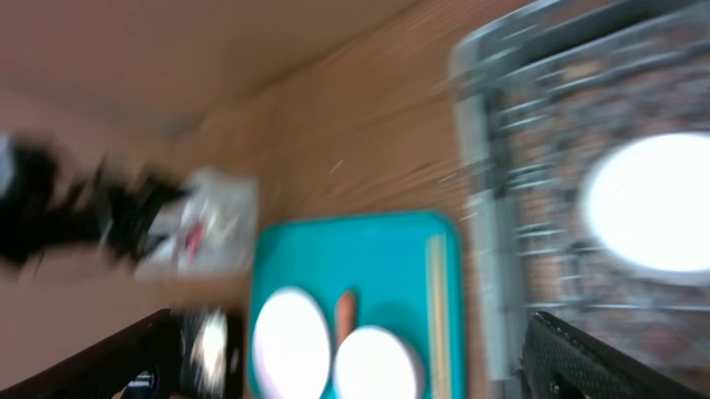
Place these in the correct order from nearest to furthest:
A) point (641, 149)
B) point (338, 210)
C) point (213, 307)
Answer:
point (641, 149) → point (338, 210) → point (213, 307)

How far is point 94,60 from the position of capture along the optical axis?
2.178ft

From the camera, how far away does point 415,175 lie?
1.641 ft

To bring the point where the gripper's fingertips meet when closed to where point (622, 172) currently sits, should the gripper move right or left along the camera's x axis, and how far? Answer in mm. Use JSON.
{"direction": "right", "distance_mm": 203}

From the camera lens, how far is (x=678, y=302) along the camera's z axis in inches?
11.77

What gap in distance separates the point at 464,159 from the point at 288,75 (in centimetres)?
42.3

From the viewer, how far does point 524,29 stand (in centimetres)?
33.0

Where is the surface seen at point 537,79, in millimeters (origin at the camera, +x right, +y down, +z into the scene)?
(203, -130, 391)

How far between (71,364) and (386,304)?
1.498 ft

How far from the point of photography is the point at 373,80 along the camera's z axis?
57.7cm

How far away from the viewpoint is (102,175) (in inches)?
18.30

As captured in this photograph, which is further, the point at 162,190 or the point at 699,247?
the point at 162,190

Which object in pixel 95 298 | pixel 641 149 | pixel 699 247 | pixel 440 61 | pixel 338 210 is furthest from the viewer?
pixel 95 298

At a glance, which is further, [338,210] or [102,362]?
[338,210]

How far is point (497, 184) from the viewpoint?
368 mm

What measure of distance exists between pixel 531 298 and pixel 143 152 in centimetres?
101.2

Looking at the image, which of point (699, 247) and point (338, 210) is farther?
point (338, 210)

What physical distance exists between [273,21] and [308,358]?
0.539 meters

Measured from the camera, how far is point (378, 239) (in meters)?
0.522

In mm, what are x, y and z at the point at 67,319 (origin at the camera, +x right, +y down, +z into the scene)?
(-662, 283, 828)

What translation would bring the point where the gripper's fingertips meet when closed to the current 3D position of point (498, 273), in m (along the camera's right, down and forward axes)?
(0.136, 0.035, 0.238)

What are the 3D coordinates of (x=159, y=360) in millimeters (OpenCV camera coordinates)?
(-46, 38, 84)

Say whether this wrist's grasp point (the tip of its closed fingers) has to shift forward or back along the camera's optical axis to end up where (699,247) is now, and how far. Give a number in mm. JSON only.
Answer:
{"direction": "forward", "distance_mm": 140}

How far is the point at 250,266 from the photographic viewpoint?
71.9cm

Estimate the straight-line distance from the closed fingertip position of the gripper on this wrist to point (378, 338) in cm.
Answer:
39.4

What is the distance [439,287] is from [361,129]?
275 millimetres

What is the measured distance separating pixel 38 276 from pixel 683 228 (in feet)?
3.535
